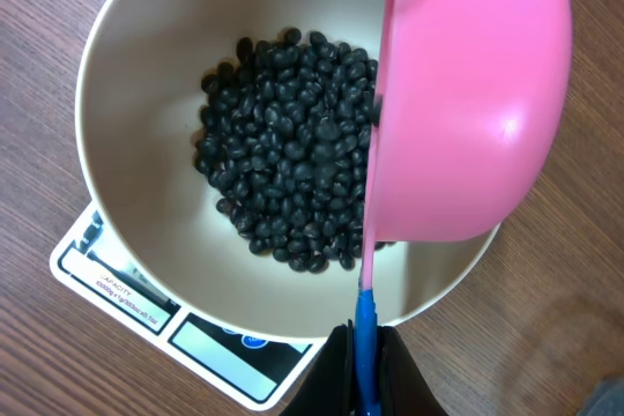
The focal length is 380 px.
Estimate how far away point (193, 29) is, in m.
0.162
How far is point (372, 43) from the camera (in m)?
0.201
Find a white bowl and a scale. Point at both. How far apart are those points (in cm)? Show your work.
White bowl: at (160, 41), depth: about 15.1 cm
Scale: at (252, 368), depth: about 21.7 cm
Gap in the image plane: about 16.2 cm
Depth gap = 21.7 - 15.1 = 6.6 cm
Straight-line distance = sqrt(gap in the image plane^2 + depth gap^2) = sqrt(16.2^2 + 6.6^2) = 17.5 cm
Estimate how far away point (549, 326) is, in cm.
27.1
